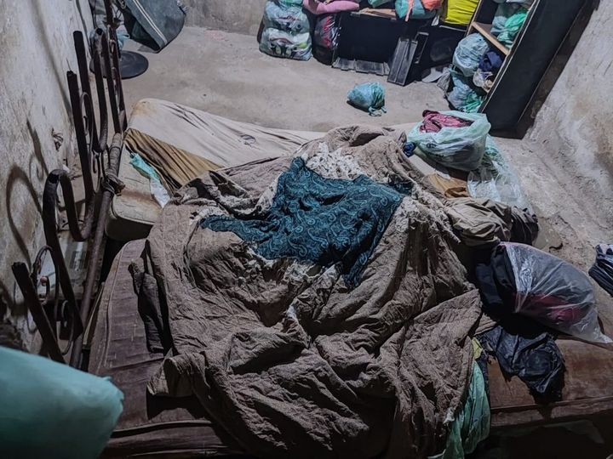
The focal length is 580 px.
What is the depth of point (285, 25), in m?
4.208
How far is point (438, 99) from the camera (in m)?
4.110
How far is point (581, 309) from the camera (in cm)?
219.3
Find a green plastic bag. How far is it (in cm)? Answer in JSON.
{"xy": [455, 142], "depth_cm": 285.5}
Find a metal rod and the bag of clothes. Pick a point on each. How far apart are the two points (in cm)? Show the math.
Metal rod: pixel (98, 242), depth ≈ 210.8 cm
Bag of clothes: pixel (547, 291), depth ≈ 217.5 cm
Gap in the image plane ≈ 166.2 cm
Depth gap = 217.5 - 210.8 = 6.7 cm
Distance = √(gap in the image plane² + depth gap²) = √(166.2² + 6.7²) = 166.3 cm
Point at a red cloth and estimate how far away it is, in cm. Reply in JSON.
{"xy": [441, 121], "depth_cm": 303.9}
